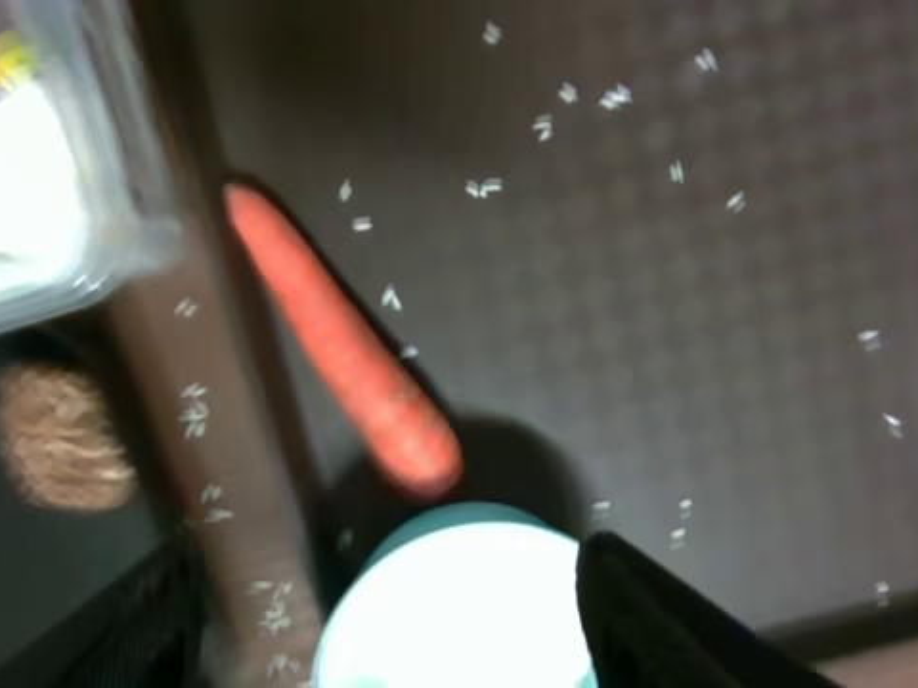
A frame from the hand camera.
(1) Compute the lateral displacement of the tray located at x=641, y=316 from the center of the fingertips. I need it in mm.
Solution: Right 100 millimetres.
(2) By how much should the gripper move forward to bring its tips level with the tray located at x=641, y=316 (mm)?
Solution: About 158 millimetres.
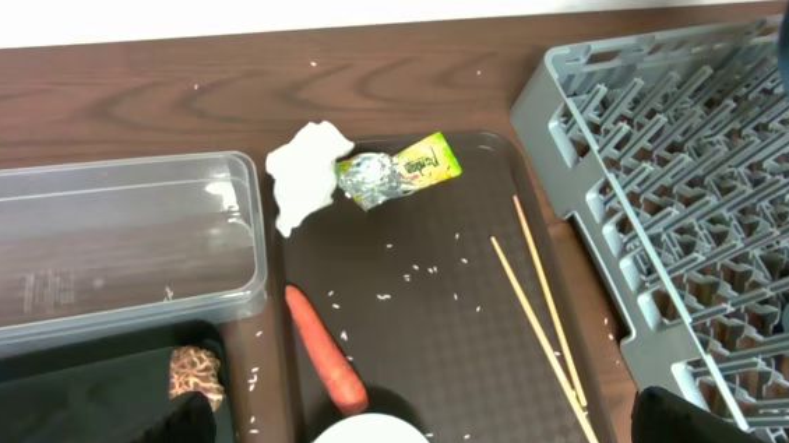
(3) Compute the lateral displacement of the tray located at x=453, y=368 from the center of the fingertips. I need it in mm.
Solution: Right 29 millimetres.
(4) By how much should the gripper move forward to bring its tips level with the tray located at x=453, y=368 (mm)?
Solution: About 281 millimetres.
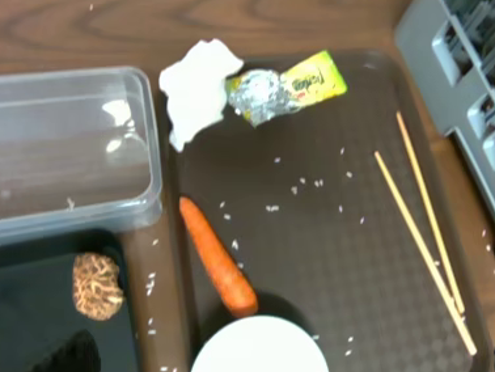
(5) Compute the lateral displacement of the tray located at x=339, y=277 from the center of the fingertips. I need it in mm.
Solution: Right 44 millimetres.
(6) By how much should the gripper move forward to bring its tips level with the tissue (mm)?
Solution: About 399 millimetres.
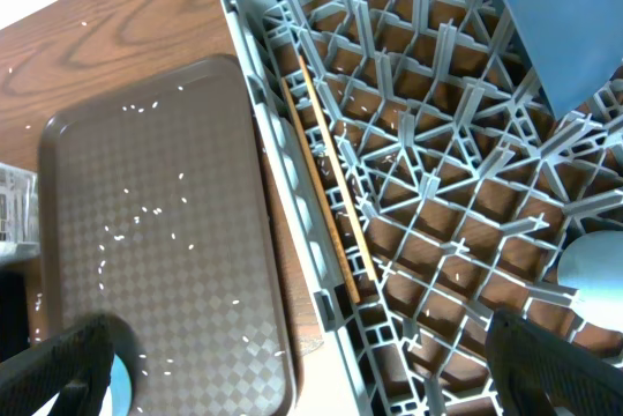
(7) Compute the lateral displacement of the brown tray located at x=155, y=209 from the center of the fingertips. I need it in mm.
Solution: Left 168 millimetres.
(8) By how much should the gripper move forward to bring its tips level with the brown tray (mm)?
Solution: About 325 millimetres.
